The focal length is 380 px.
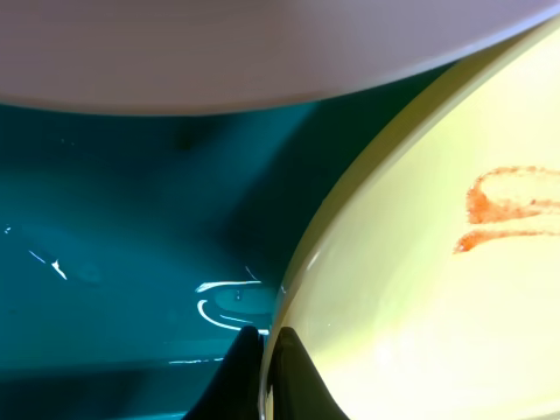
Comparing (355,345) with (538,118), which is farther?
(355,345)

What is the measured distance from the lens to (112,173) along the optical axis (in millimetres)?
78

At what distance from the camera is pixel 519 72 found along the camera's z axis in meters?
0.074

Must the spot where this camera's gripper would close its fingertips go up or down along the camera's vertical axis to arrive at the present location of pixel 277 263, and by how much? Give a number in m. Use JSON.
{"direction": "up", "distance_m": 0.020}

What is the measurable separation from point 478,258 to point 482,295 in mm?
17

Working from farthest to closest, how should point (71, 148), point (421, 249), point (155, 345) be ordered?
1. point (155, 345)
2. point (421, 249)
3. point (71, 148)

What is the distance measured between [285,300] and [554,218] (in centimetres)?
7.2

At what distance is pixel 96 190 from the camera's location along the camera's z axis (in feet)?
0.263

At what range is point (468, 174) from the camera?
87mm

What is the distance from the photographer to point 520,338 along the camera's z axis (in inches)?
5.14

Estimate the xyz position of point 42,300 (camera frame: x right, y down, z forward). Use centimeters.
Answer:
(-6.4, 2.4, 9.8)

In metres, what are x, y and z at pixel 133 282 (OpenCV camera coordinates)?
(-0.039, 0.019, 0.099)

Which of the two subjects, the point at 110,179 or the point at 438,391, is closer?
the point at 110,179

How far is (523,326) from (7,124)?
0.501 feet

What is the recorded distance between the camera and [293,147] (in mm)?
80

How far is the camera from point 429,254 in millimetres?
98

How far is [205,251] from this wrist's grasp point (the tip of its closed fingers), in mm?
28

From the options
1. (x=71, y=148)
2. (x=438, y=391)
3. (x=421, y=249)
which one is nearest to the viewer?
(x=71, y=148)

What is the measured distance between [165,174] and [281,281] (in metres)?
0.045

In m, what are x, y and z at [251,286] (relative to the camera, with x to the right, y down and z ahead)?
(-0.008, 0.022, 0.107)

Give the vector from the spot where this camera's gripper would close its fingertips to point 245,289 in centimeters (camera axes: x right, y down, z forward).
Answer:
(-0.5, -1.1, 1.3)

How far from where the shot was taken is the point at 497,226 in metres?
0.097

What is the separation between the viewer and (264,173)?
8.3 centimetres

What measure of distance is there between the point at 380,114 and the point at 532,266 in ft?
0.227

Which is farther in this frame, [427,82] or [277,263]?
[277,263]

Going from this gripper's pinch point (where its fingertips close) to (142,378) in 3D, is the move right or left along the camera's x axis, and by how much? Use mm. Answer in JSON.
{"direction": "left", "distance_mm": 41}

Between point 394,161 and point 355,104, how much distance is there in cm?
1.5
